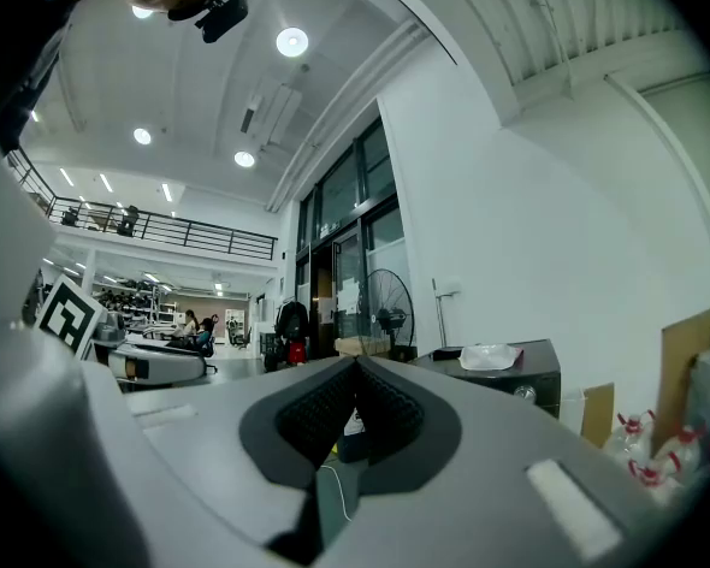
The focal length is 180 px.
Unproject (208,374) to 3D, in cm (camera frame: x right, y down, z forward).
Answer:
(-270.9, 174.3, 271.1)

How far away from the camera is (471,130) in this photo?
1093 millimetres

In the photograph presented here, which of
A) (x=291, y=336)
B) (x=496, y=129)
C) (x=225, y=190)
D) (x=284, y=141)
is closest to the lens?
(x=496, y=129)

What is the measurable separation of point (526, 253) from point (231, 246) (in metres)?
6.08

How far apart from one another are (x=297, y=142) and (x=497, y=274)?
5.10 m

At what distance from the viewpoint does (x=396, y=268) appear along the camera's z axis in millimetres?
2134

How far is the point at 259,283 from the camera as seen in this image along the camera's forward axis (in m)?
6.00

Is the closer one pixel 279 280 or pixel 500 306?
pixel 500 306

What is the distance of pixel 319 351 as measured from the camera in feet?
11.28

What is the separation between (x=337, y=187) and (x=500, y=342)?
388.6 centimetres

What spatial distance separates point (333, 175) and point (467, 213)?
3.63 meters

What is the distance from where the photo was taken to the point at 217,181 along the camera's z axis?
421.7 centimetres

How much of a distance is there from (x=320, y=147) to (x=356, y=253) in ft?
9.50

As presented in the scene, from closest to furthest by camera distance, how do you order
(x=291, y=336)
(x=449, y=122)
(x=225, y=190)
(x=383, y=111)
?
(x=449, y=122), (x=383, y=111), (x=291, y=336), (x=225, y=190)

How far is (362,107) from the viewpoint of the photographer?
96.53 inches

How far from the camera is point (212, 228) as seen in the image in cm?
433.8

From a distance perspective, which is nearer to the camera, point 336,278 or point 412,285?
point 412,285

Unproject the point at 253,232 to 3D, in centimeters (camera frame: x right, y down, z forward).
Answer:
(-314.8, -153.6, 506.0)

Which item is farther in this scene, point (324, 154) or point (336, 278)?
point (324, 154)

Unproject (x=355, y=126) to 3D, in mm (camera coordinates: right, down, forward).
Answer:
(2, -3031, 2801)

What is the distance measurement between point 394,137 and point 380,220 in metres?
1.13

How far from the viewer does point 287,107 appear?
2641mm

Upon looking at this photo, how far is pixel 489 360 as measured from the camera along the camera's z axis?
0.49 m
